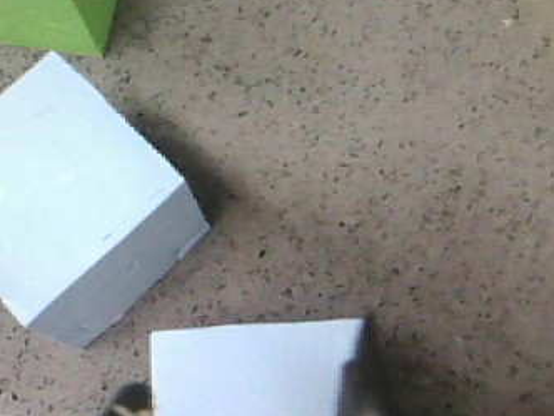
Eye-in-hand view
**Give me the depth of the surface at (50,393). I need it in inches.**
10.8 in

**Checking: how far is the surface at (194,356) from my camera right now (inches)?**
8.5 in

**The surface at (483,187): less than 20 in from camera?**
Yes

